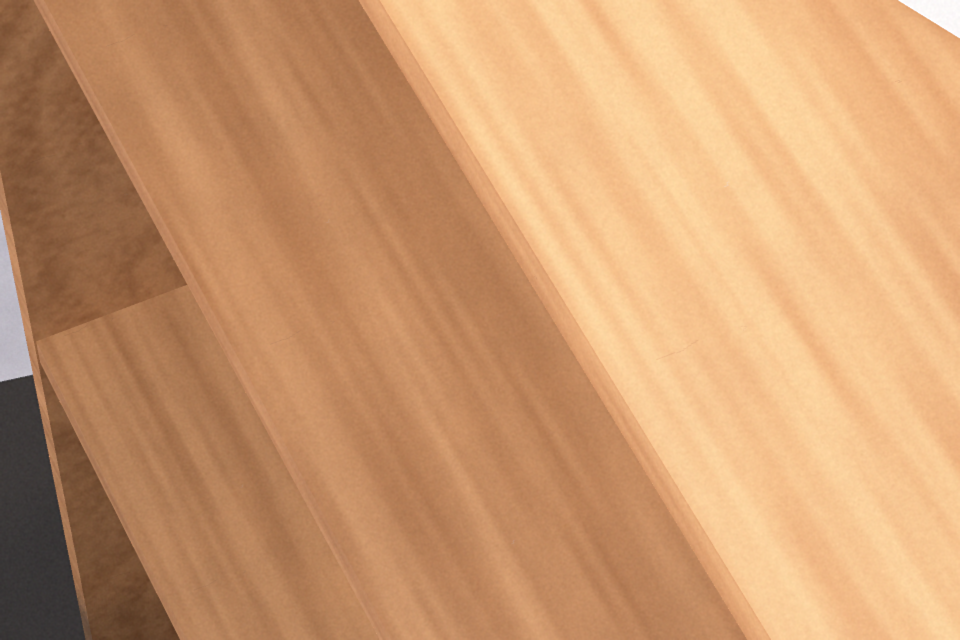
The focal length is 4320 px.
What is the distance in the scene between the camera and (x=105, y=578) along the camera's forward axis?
1.031 metres

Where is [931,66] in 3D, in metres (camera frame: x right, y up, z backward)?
(0.056, 0.032, -0.539)

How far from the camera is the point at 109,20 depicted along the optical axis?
78.3 cm

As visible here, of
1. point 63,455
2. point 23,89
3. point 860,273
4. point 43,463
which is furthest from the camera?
point 43,463

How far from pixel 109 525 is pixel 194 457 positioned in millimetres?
88

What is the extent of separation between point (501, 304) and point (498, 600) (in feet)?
0.202

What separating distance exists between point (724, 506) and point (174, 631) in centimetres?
57.3

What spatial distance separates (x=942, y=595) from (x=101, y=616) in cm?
57.2

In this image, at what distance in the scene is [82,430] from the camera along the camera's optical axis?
3.083 ft

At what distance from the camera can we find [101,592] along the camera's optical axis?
1034 mm

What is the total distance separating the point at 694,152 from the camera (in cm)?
53.2

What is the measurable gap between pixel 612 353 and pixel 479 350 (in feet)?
0.719

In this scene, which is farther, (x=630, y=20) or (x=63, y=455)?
(x=63, y=455)

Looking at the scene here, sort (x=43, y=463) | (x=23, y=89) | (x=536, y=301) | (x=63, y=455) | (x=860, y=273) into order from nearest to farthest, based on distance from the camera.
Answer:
(x=860, y=273) → (x=536, y=301) → (x=23, y=89) → (x=63, y=455) → (x=43, y=463)

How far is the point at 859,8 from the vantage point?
0.546m

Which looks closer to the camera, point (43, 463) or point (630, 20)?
point (630, 20)

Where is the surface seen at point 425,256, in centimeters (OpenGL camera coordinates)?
(-0.9, 1.1, -74.5)

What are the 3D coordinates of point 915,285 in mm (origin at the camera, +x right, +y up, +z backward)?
(52, 4, -517)

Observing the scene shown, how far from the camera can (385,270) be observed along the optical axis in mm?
743

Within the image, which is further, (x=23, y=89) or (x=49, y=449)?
(x=49, y=449)

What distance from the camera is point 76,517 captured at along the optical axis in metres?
1.009

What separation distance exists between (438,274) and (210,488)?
0.198 m

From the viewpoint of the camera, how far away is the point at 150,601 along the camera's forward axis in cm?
104.6
